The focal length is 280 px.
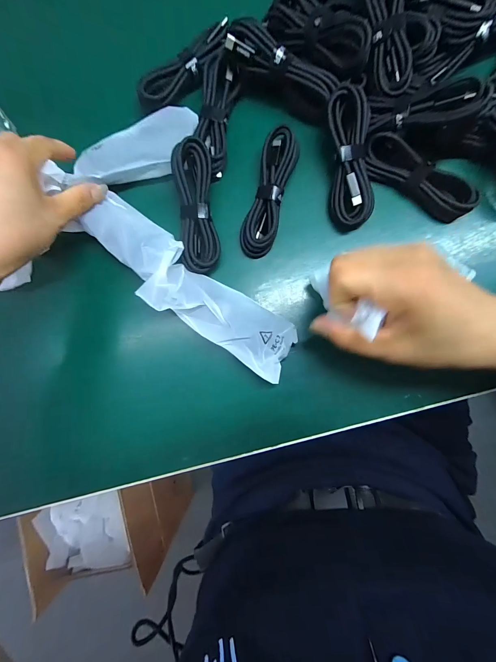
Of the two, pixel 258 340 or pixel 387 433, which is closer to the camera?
pixel 258 340

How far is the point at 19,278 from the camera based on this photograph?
26.3 centimetres

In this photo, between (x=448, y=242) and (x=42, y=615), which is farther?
(x=42, y=615)

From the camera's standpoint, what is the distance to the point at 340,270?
0.162 m

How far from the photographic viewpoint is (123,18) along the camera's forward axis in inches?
19.37

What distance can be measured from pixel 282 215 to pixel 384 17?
0.564ft

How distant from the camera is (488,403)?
2.938 ft

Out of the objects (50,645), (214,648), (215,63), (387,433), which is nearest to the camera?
(214,648)

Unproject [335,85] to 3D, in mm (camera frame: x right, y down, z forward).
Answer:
(75, -210, 238)

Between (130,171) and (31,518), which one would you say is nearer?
(130,171)

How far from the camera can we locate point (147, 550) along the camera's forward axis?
61.2cm

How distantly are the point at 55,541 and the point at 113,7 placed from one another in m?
1.066

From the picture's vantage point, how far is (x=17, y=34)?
41.8cm

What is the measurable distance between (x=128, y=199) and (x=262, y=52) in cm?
17.2

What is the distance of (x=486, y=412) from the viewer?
0.934 metres

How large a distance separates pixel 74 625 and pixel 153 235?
88.8 centimetres

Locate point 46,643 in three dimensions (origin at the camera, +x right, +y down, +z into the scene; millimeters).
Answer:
(-423, 654, 579)

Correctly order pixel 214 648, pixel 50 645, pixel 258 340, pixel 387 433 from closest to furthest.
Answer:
pixel 214 648
pixel 258 340
pixel 387 433
pixel 50 645

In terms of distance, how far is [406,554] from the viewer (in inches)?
7.43

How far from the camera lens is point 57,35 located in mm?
452

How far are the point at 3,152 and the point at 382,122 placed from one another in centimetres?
29.3

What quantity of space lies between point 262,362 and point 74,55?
63.3 cm

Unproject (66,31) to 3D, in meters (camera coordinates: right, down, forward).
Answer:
(-0.301, -0.495, 0.459)
